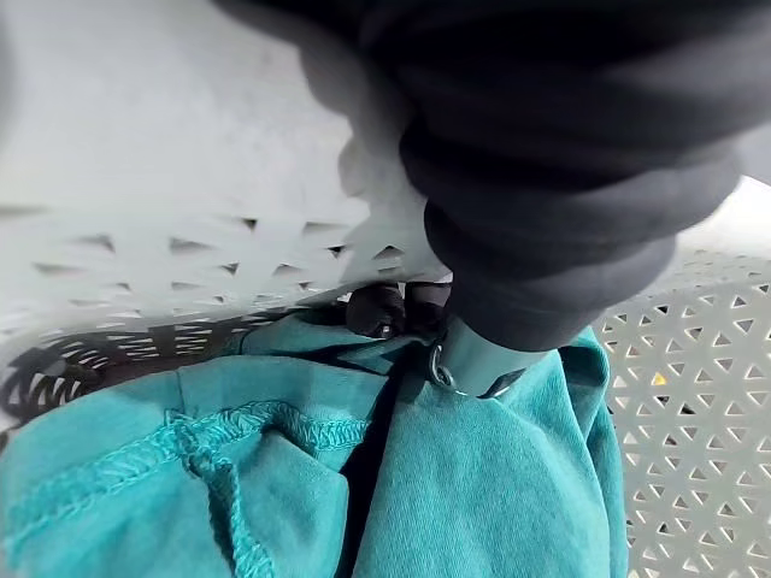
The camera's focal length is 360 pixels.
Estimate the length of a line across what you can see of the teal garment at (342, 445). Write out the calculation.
Actual size ≈ 18.8 cm
Endpoints: (10, 445), (616, 445)
Size in the image = 616 − 10 = 606 px
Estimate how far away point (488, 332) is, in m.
0.077
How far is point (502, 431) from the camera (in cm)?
10.0
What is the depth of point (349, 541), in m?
0.092
